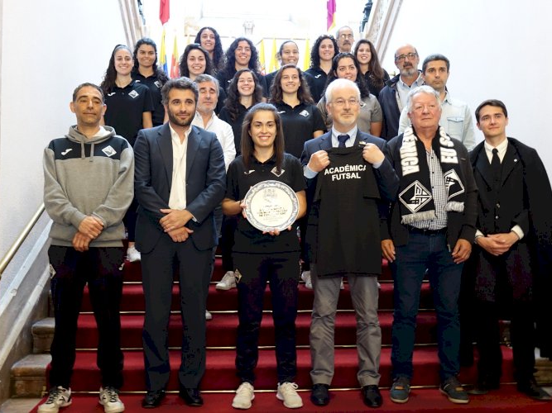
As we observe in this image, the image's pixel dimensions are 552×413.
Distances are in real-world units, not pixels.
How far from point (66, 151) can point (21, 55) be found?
1222mm

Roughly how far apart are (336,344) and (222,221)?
4.11 feet

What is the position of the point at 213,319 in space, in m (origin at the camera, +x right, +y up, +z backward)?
(-0.47, -0.84, -4.18)

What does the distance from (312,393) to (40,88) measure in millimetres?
3185

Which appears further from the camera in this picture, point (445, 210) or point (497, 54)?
point (497, 54)

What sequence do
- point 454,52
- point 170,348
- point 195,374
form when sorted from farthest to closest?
1. point 454,52
2. point 170,348
3. point 195,374

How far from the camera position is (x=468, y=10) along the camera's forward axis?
6.09 meters

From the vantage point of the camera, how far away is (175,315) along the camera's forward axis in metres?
4.21

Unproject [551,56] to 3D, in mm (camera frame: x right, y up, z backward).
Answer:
(2118, 1154, -4288)

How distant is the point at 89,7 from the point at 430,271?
15.6ft

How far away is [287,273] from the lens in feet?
11.0

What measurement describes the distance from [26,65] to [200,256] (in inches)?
84.2

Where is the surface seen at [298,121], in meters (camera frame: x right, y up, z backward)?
(0.18, 0.70, -4.57)

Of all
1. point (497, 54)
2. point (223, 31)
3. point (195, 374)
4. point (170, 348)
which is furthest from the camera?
point (223, 31)

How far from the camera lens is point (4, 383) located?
3.48 meters

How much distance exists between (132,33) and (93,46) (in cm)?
239

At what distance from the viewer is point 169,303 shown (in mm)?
3355

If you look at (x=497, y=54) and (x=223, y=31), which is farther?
(x=223, y=31)

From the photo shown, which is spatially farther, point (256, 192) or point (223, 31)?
point (223, 31)

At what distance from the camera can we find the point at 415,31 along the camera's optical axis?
780 centimetres

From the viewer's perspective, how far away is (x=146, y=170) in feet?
11.3

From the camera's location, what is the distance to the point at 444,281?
3.45 m

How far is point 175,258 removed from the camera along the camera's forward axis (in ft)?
11.2
